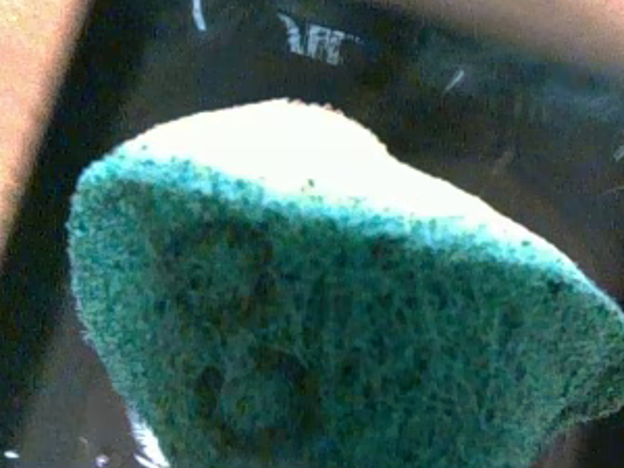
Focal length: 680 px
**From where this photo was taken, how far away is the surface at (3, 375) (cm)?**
20

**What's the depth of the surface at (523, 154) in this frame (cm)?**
22

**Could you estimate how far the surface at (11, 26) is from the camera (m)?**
0.22

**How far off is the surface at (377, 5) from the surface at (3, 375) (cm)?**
16

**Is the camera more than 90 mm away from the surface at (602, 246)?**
yes

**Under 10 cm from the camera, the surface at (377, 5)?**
no

